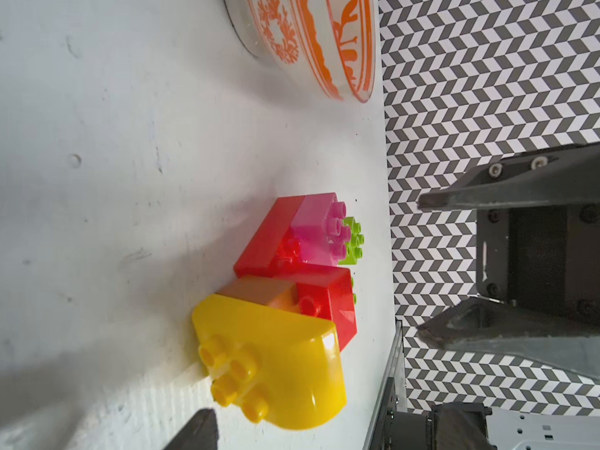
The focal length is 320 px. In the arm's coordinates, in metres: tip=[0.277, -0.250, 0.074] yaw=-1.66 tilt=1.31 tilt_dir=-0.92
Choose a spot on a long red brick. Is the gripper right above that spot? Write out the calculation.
Long red brick: pixel (266, 237)
Spot straight below the gripper: (158, 399)
Gap right in the image: about 0.052 m
Gap up in the image: about 0.066 m
Image right, in the arm's axes = (cos(yaw), sin(yaw)) = (cos(-1.66), sin(-1.66)) = (-0.089, -0.996)
Image up, in the arm's axes = (-sin(yaw), cos(yaw)) = (0.996, -0.089)
Move = gap right * image right + gap up * image up = 0.052 * (-0.089, -0.996) + 0.066 * (0.996, -0.089) = (0.061, -0.058) m
Target = tip + move = (0.277, -0.250) + (0.061, -0.058) = (0.338, -0.308) m
Distance to move = sqrt(0.061^2 + (-0.058)^2) = 0.084 m
Lined up (within 0.02 m)? 0.084 >= 0.02, so no
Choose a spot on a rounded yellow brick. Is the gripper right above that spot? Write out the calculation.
Rounded yellow brick: pixel (271, 363)
Spot straight below the gripper: (158, 399)
Gap right in the image: about 0.004 m
Gap up in the image: about 0.012 m
Image right, in the arm's axes = (cos(yaw), sin(yaw)) = (cos(-1.66), sin(-1.66)) = (-0.089, -0.996)
Image up, in the arm's axes = (-sin(yaw), cos(yaw)) = (0.996, -0.089)
Move = gap right * image right + gap up * image up = 0.004 * (-0.089, -0.996) + 0.012 * (0.996, -0.089) = (0.012, -0.005) m
Target = tip + move = (0.277, -0.250) + (0.012, -0.005) = (0.289, -0.255) m
Distance to move = sqrt(0.012^2 + (-0.005)^2) = 0.013 m
Lined up (within 0.02 m)? 0.013 < 0.02, so yes
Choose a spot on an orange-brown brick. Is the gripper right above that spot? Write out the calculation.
Orange-brown brick: pixel (260, 293)
Spot straight below the gripper: (158, 399)
Gap right in the image: about 0.024 m
Gap up in the image: about 0.036 m
Image right, in the arm's axes = (cos(yaw), sin(yaw)) = (cos(-1.66), sin(-1.66)) = (-0.089, -0.996)
Image up, in the arm's axes = (-sin(yaw), cos(yaw)) = (0.996, -0.089)
Move = gap right * image right + gap up * image up = 0.024 * (-0.089, -0.996) + 0.036 * (0.996, -0.089) = (0.034, -0.027) m
Target = tip + move = (0.277, -0.250) + (0.034, -0.027) = (0.311, -0.277) m
Distance to move = sqrt(0.034^2 + (-0.027)^2) = 0.043 m
Lined up (within 0.02 m)? 0.043 >= 0.02, so no
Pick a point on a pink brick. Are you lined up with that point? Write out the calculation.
Pink brick: pixel (320, 229)
Spot straight below the gripper: (158, 399)
Gap right in the image: about 0.060 m
Gap up in the image: about 0.070 m
Image right, in the arm's axes = (cos(yaw), sin(yaw)) = (cos(-1.66), sin(-1.66)) = (-0.089, -0.996)
Image up, in the arm's axes = (-sin(yaw), cos(yaw)) = (0.996, -0.089)
Move = gap right * image right + gap up * image up = 0.060 * (-0.089, -0.996) + 0.070 * (0.996, -0.089) = (0.064, -0.066) m
Target = tip + move = (0.277, -0.250) + (0.064, -0.066) = (0.341, -0.316) m
Distance to move = sqrt(0.064^2 + (-0.066)^2) = 0.092 m
Lined up (within 0.02 m)? 0.092 >= 0.02, so no
